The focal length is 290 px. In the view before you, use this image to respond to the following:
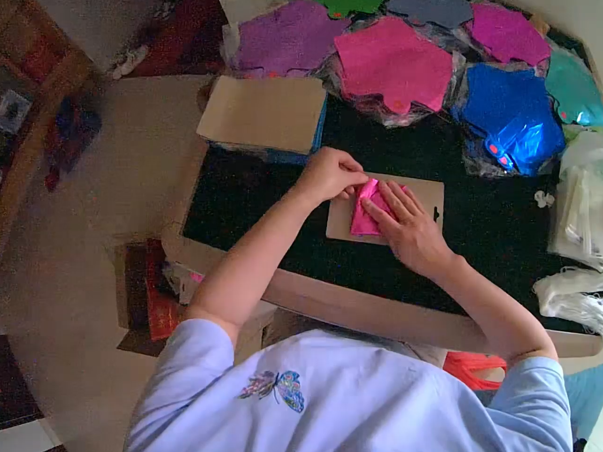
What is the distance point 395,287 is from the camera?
39.3 cm

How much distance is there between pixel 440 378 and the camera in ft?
0.87

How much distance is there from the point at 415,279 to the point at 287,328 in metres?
0.28

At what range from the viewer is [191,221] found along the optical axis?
464 mm

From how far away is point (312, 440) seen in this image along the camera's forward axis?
179 millimetres

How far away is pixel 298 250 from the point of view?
450 millimetres

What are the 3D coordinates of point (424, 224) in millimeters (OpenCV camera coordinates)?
(176, -2, 389)

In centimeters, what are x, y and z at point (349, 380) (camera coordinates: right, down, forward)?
(4.5, 15.9, 26.4)

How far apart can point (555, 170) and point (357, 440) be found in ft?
1.84

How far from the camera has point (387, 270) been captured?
40.5cm

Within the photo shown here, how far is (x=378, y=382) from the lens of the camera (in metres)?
0.26

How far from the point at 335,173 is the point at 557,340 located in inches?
20.21

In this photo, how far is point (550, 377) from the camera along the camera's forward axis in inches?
8.37

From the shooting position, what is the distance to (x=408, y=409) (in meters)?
0.22

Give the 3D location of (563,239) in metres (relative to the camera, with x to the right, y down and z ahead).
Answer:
(0.437, 0.025, 0.337)
